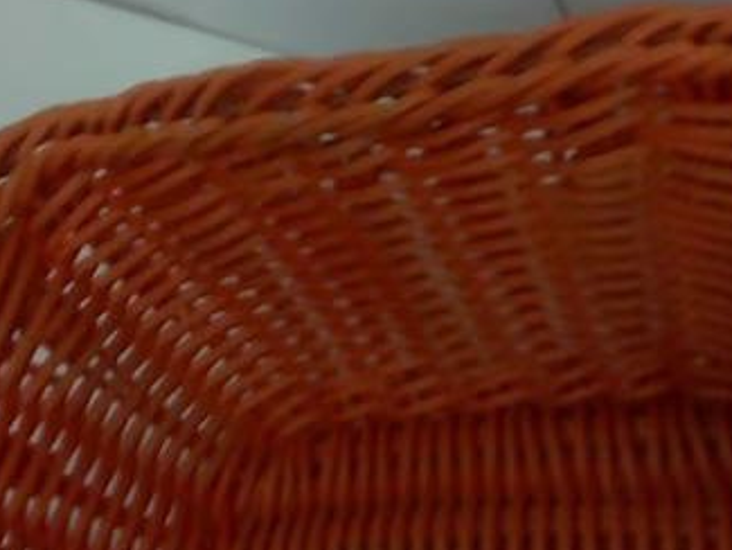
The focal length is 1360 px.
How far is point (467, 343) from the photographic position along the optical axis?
32.2 cm

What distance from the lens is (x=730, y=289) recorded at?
0.907 feet

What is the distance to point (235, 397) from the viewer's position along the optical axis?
1.141 ft

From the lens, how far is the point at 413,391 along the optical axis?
1.113 ft

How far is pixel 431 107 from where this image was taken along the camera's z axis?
0.258m

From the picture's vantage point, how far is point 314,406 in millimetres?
352

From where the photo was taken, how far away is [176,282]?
0.321 meters

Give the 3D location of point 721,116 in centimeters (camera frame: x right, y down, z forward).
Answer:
(6.3, -2.8, 23.7)

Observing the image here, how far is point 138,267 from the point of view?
318mm

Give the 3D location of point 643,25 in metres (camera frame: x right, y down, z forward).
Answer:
(0.049, -0.045, 0.242)

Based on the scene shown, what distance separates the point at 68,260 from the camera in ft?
1.022
